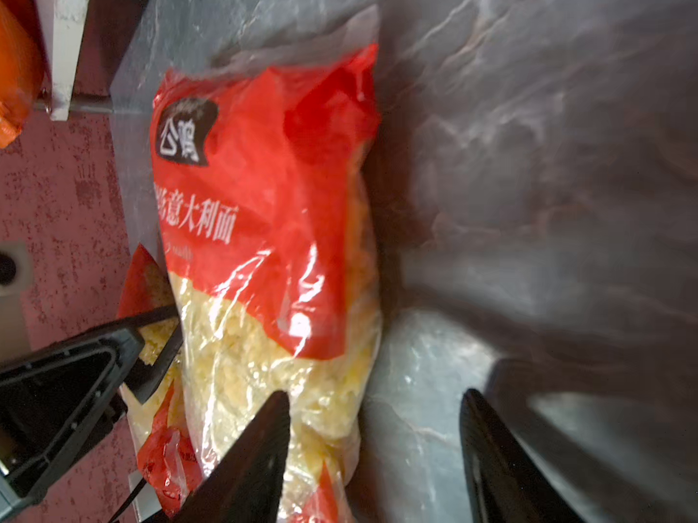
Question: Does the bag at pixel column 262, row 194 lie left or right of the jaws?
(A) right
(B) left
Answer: (B) left

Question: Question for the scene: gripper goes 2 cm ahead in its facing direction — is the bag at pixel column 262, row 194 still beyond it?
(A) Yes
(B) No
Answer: (A) Yes

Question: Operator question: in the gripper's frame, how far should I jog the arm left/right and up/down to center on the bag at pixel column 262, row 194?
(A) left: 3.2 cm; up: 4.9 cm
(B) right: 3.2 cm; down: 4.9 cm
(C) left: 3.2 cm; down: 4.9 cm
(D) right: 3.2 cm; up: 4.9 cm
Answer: (A) left: 3.2 cm; up: 4.9 cm

